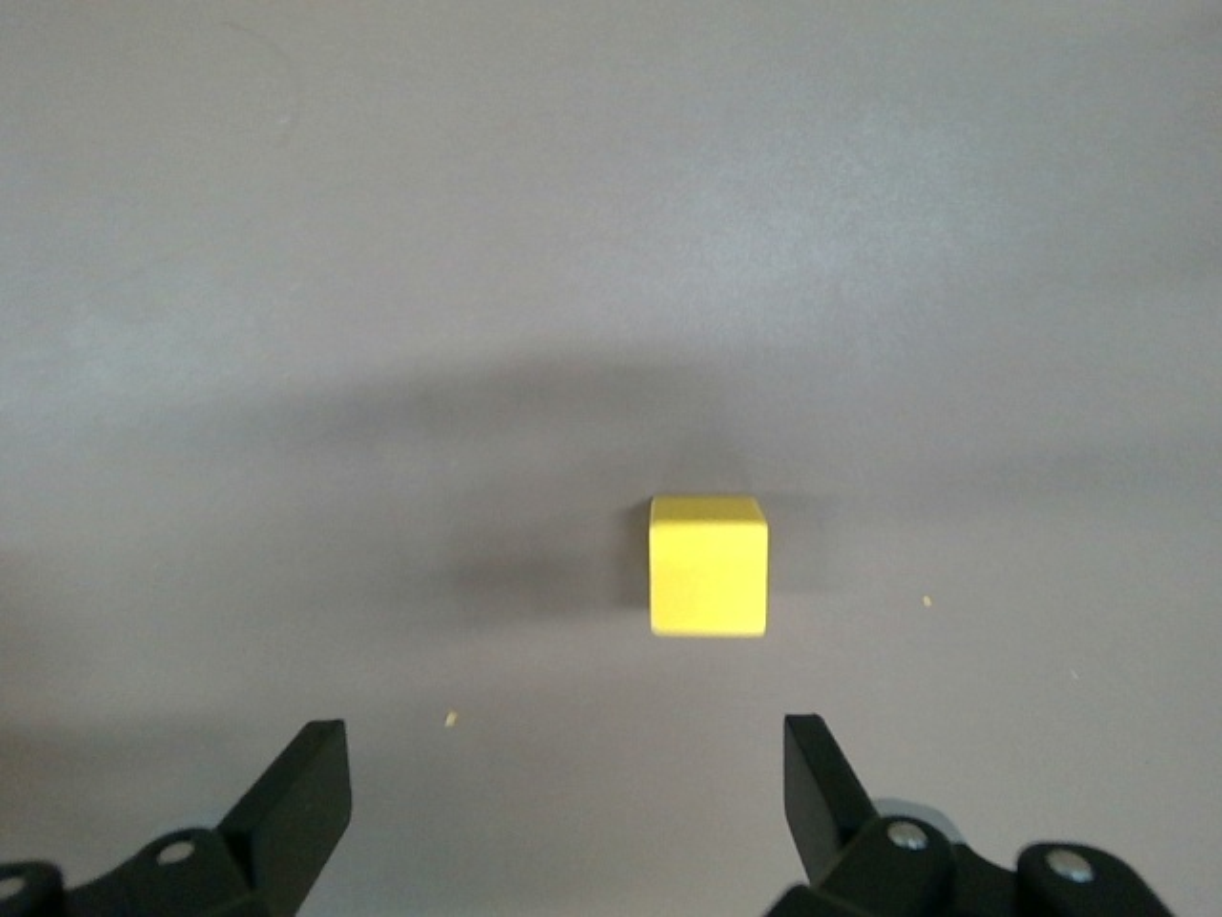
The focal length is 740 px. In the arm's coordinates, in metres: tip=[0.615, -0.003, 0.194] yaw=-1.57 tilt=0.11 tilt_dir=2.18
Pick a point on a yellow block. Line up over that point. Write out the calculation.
Yellow block: at (707, 539)
Where the gripper would land: (626, 513)
Gap right in the picture ≈ 0.037 m
Gap up in the picture ≈ 0.001 m
Picture right, in the arm's axes = (cos(yaw), sin(yaw)) = (cos(-1.57), sin(-1.57)) = (0.001, -1.000)
Picture up, in the arm's axes = (-sin(yaw), cos(yaw)) = (1.000, 0.001)
Move = gap right × picture right + gap up × picture up = 0.037 × (0.001, -1.000) + 0.001 × (1.000, 0.001) = (0.001, -0.037) m
Target = tip + move = (0.615, -0.003) + (0.001, -0.037) = (0.616, -0.040) m
Length of the move = √(0.001² + (-0.037)²) = 0.037 m
Lined up already (within 0.02 m)? 0.037 ≥ 0.02, so no
